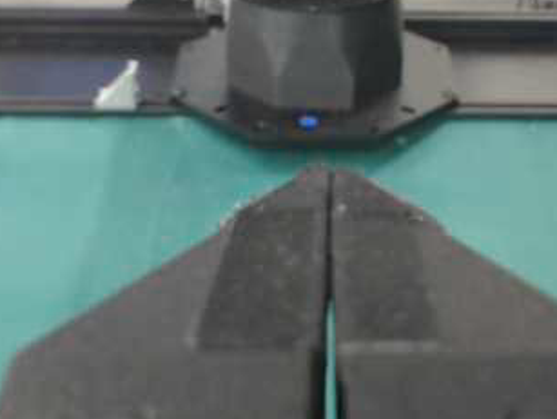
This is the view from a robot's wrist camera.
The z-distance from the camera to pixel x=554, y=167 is 0.750 metres.
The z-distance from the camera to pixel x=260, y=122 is 0.771 metres.
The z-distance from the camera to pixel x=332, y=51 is 0.758 metres.
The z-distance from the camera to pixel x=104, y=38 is 0.933 metres.
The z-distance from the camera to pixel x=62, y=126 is 0.802 metres.
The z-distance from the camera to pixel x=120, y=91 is 0.819 metres.
